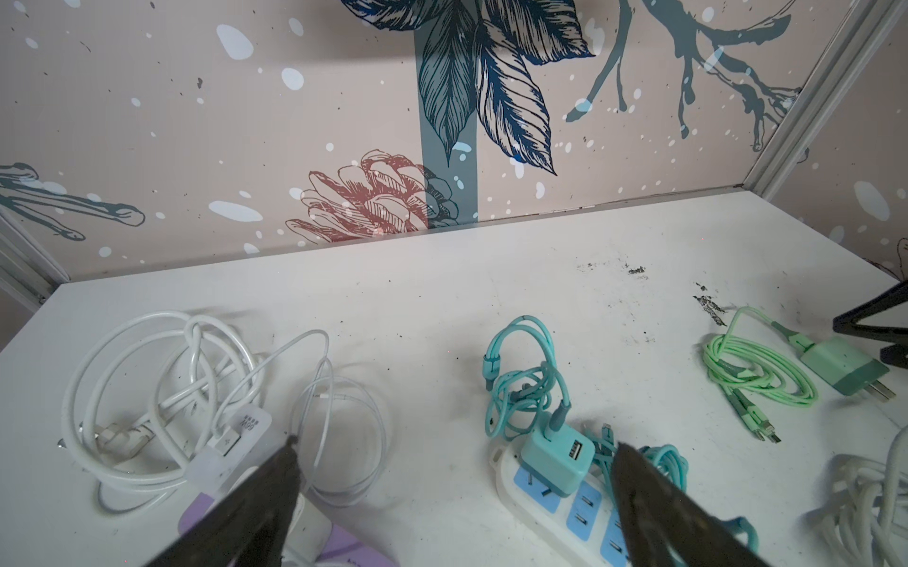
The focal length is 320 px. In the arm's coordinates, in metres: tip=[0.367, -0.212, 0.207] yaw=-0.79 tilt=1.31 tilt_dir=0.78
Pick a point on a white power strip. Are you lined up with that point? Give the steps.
White power strip: at (575, 522)
Going straight down, the gripper lands: below the picture
Offset right in the picture ≈ 0.089 m
Offset up in the picture ≈ 0.022 m
Picture right, in the arm's axes = (cos(yaw), sin(yaw)) = (cos(-0.79), sin(-0.79)) = (0.704, -0.710)
Picture up, in the arm's axes = (-sin(yaw), cos(yaw)) = (0.710, 0.704)
Move = offset right · picture right + offset up · picture up = 0.089 · (0.704, -0.710) + 0.022 · (0.710, 0.704) = (0.078, -0.048) m
New position = tip + move = (0.367, -0.212) + (0.078, -0.048) = (0.445, -0.260) m
Distance to move = √(0.078² + (-0.048)²) = 0.092 m
Lined up (within 0.02 m)? 0.092 ≥ 0.02, so no
